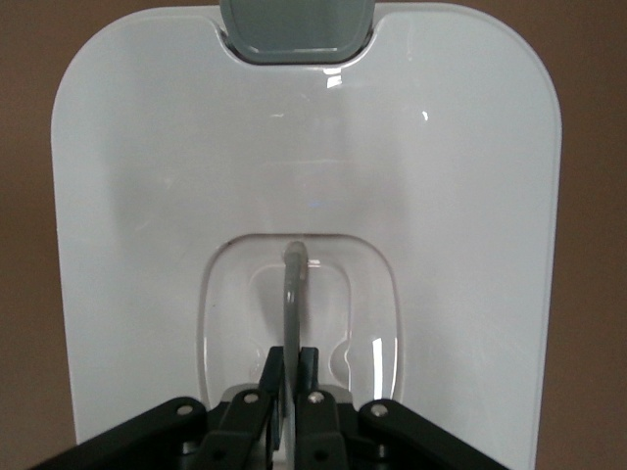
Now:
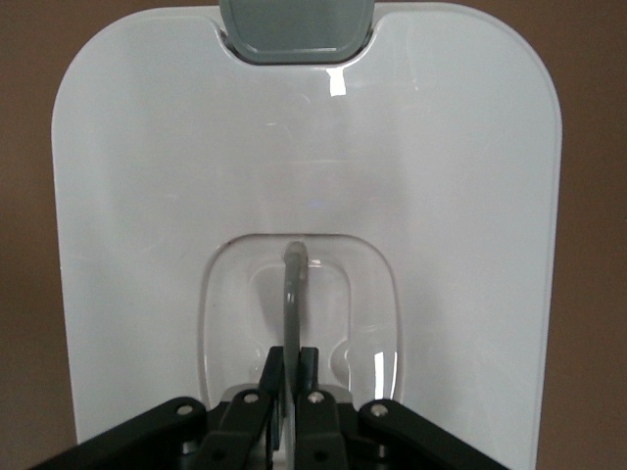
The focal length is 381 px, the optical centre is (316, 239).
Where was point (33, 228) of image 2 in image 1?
[47, 166]
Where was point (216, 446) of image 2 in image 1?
on the gripper
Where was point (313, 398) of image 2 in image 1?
on the gripper
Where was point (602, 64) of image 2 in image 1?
out of view
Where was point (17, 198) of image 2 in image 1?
[31, 136]
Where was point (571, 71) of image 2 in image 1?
out of view
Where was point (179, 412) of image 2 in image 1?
on the gripper
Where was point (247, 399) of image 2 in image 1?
on the gripper
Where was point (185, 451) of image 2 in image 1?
on the gripper
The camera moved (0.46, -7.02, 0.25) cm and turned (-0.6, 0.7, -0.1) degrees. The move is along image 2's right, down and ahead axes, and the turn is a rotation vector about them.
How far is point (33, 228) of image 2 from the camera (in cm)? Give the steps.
Same point in image 1: (47, 166)
Lens distortion: small
Corrected for the turn = (47, 166) rotated by (0.6, -0.7, 0.1) degrees = (40, 161)
Disparity in y = 161 - 228 = -67 px
Pixels from centre = 161 - 239 = -78 px
Depth = (focal length × move down - pixels from centre × move ahead) / disparity = (381 × (-7.02) - (-78) × 0.25) / (-67) = (-2674.62 - (-19.5)) / (-67) = -2655.12 / (-67) = 39.6 cm
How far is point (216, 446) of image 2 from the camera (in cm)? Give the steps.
Same point in image 1: it moves with the camera, so can't triangulate
Estimated depth ≈ 8.9 cm
